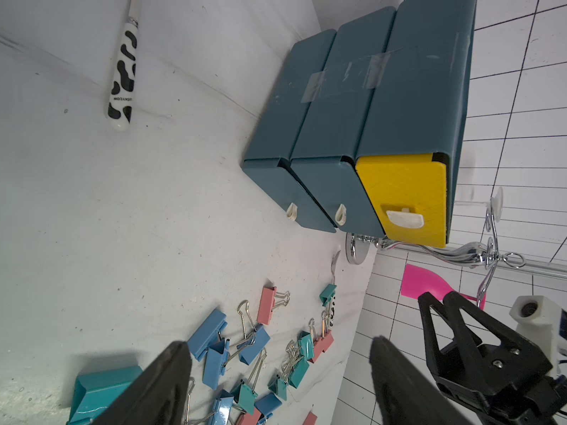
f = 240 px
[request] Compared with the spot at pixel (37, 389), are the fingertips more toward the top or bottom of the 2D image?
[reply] The fingertips are nearer the top of the 2D image than the spot at pixel (37, 389).
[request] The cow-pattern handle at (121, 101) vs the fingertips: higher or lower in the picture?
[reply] In the picture, the cow-pattern handle at (121, 101) appears higher than the fingertips.
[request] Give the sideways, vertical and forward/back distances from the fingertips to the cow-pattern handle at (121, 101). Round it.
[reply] You'd move 12 cm left, 8 cm up and 15 cm forward.
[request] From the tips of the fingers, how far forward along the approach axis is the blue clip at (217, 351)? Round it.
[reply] 13 cm ahead.
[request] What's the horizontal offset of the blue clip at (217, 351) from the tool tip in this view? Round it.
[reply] Close to 7 cm left.
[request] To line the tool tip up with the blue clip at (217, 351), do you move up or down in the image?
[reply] The gripper should go down.
